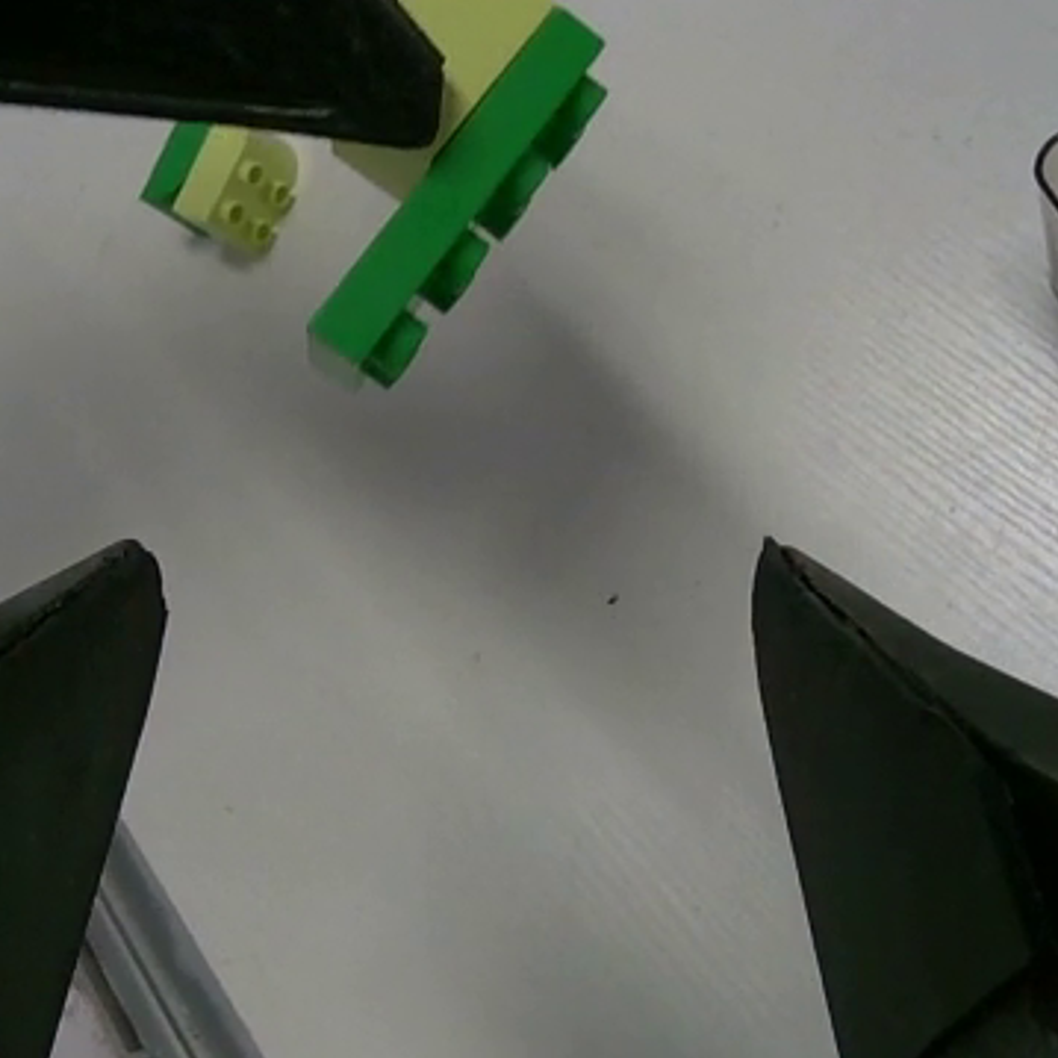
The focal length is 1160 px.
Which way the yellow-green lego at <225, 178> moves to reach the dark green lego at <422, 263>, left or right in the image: right.
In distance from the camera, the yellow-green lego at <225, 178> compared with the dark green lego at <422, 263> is farther.
